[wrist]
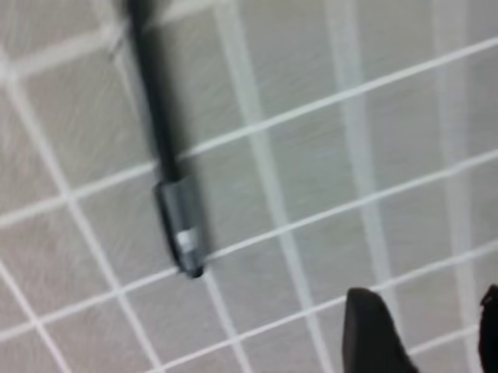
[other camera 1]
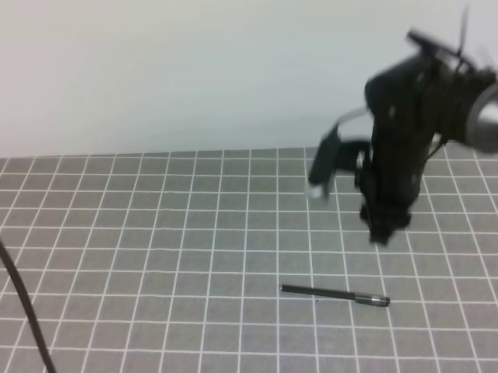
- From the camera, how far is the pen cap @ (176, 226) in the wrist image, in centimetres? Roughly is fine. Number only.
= 19
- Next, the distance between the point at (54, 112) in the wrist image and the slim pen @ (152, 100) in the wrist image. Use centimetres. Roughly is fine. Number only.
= 4
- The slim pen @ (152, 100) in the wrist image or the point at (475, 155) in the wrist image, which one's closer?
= slim pen @ (152, 100) in the wrist image
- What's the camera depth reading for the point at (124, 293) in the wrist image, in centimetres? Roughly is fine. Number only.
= 21
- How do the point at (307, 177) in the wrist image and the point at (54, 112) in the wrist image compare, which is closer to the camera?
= point at (54, 112) in the wrist image
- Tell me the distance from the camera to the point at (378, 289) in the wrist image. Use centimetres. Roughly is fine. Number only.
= 23
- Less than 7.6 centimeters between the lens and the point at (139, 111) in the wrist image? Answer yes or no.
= no
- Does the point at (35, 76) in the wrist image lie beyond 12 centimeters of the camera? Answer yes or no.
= yes
